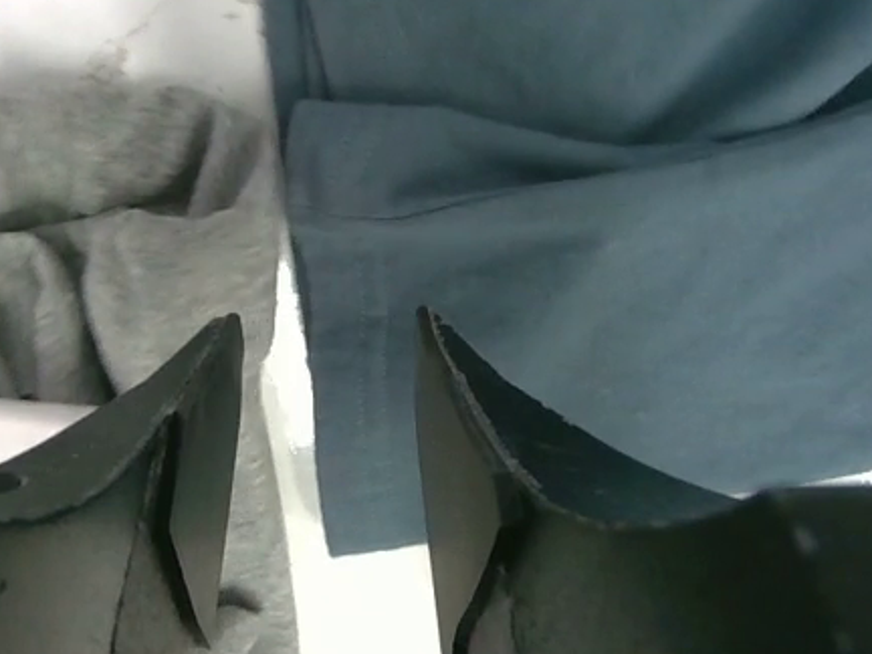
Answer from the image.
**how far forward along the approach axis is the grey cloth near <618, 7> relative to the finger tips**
Approx. 88mm.

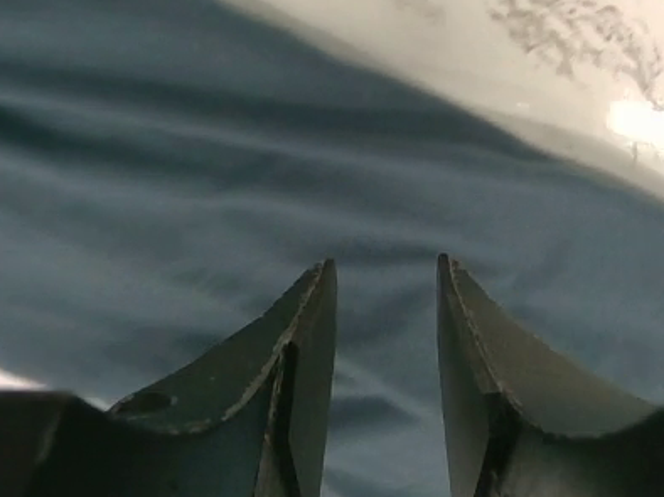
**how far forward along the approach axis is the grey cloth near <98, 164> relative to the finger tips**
Approx. 83mm.

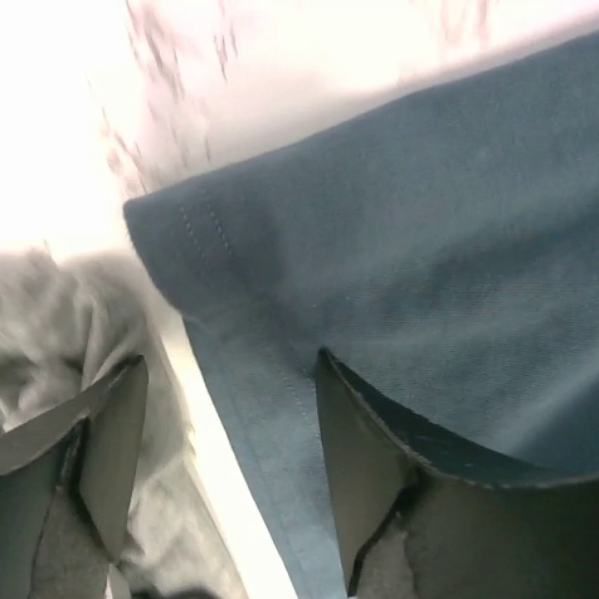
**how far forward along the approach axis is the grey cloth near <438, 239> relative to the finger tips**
Approx. 12mm.

